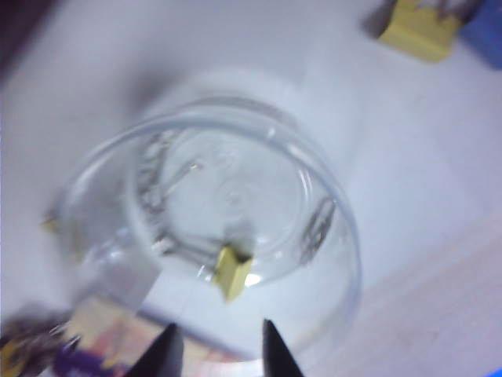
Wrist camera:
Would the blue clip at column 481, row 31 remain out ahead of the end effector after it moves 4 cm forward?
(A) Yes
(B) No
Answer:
(A)
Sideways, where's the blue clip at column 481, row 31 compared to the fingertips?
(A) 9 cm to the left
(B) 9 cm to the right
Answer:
(B)
